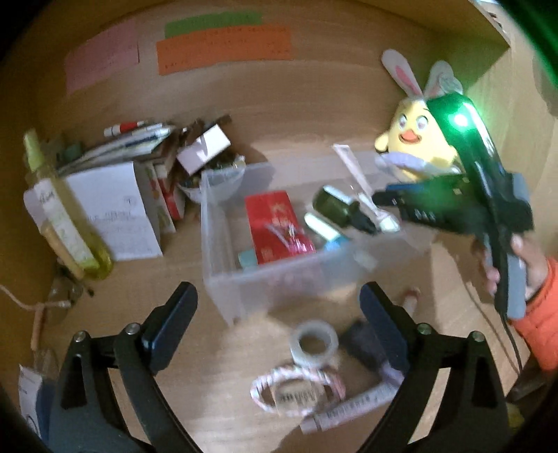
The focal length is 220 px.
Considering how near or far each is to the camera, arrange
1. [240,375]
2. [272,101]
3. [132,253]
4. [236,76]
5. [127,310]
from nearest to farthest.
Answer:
[240,375] → [127,310] → [132,253] → [236,76] → [272,101]

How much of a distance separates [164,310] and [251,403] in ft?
0.403

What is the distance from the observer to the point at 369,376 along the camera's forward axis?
14.2 centimetres

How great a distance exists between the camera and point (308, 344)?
0.172 m

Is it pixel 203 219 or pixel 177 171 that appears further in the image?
pixel 177 171

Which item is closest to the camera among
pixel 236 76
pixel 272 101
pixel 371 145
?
pixel 236 76

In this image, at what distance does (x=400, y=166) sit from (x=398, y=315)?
31.7 cm

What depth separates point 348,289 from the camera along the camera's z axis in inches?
8.42

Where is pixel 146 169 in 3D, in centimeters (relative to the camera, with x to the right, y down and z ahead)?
(-16.2, -6.8, 21.9)

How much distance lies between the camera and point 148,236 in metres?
0.233

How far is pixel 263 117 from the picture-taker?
0.328 meters

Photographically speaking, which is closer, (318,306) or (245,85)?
(318,306)

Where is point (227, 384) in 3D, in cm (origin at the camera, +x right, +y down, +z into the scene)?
(-4.4, 13.6, 14.3)

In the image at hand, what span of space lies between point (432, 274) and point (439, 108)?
0.201 m

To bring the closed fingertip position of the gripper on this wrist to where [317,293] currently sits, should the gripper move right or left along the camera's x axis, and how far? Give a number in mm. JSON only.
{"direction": "right", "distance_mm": 39}

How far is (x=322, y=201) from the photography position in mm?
274

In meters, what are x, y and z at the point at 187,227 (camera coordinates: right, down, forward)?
(-0.135, 0.001, 0.296)

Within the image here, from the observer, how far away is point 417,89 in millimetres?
287

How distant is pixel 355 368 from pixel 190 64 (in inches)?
16.98

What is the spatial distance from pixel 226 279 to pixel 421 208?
0.153m

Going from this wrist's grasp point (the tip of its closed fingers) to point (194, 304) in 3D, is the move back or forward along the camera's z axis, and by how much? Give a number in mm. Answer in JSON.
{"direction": "back", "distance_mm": 27}

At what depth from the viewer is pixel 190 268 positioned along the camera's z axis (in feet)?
0.787

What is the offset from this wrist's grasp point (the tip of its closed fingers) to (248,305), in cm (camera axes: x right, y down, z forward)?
(-2.6, 3.3, 4.4)

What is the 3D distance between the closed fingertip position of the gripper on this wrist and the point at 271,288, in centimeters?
3.8

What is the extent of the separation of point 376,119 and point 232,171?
326 millimetres

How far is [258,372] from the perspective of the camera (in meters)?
0.153

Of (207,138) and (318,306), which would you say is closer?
(318,306)
